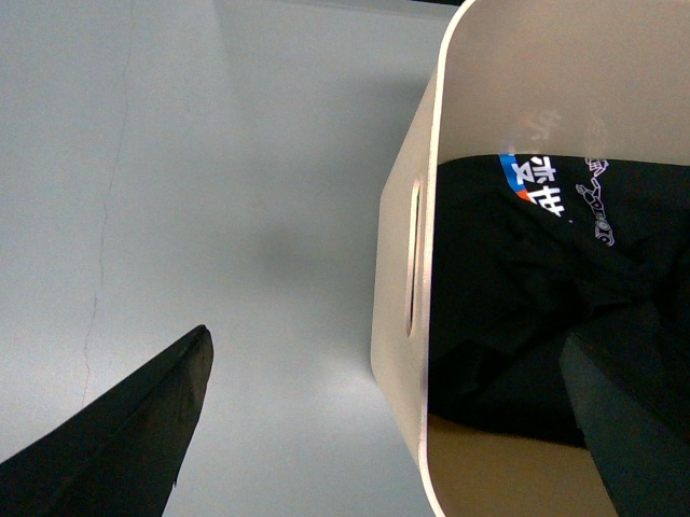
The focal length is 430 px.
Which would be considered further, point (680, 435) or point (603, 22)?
point (603, 22)

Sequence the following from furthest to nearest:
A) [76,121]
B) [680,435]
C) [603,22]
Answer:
1. [76,121]
2. [603,22]
3. [680,435]

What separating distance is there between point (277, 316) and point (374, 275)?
9.3 cm

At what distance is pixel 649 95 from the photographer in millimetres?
262

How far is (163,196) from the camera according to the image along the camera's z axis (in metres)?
0.386

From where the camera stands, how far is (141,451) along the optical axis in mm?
73

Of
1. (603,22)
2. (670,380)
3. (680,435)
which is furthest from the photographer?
(670,380)

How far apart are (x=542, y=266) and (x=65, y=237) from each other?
1.342ft

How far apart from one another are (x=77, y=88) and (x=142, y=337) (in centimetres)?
24.0

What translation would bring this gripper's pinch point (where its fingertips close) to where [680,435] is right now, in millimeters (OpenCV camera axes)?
(45, 10, -32)

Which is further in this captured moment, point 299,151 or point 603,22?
point 299,151

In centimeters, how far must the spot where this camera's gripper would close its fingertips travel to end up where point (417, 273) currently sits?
6.6

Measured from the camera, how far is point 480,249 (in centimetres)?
34.8

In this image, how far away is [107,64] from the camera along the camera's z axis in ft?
1.314

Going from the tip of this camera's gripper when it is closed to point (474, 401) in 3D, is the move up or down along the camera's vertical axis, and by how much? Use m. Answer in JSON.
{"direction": "down", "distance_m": 0.082}

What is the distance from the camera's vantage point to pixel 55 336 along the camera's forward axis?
363 mm

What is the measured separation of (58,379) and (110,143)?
0.694 ft

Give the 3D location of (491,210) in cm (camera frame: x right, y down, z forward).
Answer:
(11.9, -4.4, 34.9)

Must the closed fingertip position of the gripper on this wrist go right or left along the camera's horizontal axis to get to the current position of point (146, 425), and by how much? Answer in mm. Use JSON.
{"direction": "left", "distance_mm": 44}

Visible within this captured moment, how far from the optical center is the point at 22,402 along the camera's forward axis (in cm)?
35.5

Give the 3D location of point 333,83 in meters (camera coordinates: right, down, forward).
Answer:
(-0.010, -0.174, 0.410)

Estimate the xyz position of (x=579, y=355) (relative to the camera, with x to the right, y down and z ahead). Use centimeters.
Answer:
(5.2, 2.0, 9.5)

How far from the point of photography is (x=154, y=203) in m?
0.385

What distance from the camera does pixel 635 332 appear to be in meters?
0.317

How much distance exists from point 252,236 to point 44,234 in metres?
0.183

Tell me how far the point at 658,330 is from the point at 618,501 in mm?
297
